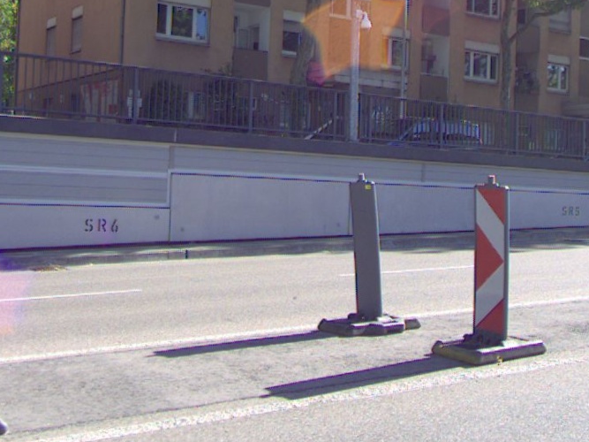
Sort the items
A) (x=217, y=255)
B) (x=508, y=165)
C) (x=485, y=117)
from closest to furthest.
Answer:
(x=217, y=255), (x=508, y=165), (x=485, y=117)

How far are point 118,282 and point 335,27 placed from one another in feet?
84.0

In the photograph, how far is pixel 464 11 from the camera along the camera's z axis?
38.1 meters

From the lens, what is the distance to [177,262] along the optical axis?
12722mm

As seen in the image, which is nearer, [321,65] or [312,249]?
[312,249]

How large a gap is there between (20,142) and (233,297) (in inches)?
243

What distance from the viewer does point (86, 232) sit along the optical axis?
14169 mm

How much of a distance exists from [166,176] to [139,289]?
5836 millimetres

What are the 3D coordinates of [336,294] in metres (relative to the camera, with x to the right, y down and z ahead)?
(0.41, 0.73, 9.21)

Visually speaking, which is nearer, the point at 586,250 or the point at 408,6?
the point at 586,250

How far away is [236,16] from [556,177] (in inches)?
636

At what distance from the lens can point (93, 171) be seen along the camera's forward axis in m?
14.2

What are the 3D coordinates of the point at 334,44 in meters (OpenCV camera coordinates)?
(1.52, -6.71, 34.27)

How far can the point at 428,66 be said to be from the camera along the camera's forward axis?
3792 cm

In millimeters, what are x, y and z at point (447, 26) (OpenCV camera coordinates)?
(6508, -8036, 37601)

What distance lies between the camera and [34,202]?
13641mm

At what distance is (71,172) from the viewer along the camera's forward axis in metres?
14.0

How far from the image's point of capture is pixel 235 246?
49.7 feet

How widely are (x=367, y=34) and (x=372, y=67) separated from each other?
292 centimetres

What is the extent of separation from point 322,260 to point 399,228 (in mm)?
5201

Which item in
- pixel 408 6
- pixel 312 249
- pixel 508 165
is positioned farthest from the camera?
pixel 408 6

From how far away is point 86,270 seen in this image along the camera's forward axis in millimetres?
11717
